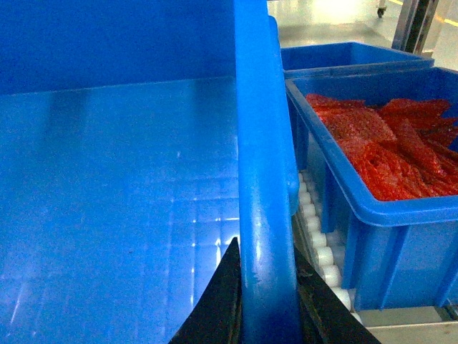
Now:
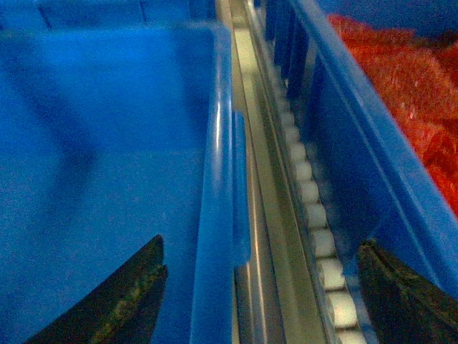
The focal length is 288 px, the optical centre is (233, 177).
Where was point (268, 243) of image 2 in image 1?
hidden
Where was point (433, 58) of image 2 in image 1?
[374, 112]
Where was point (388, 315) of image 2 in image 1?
on the gripper
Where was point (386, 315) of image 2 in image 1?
on the gripper
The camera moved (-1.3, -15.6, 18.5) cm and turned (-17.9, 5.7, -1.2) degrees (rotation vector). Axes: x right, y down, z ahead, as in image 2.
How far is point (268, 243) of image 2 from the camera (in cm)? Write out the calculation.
Same point in image 1: hidden, so can't triangulate
Depth by eye ~ 33.4 cm
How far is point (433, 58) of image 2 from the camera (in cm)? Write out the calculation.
Same point in image 1: (374, 112)
Lens distortion: small
Corrected for the turn = (374, 112) rotated by (17.9, -5.7, 1.2) degrees = (357, 15)
Disparity in x = 357 - 433 = -76 px
Pixels from centre = 357 - 233 = 124 px
Depth = (focal length * move right - pixels from centre * move ahead) / disparity = (288 * (-1.3) - 124 * 18.5) / (-76) = (-374.4 - 2294) / (-76) = -2668.4 / (-76) = 35.1 cm
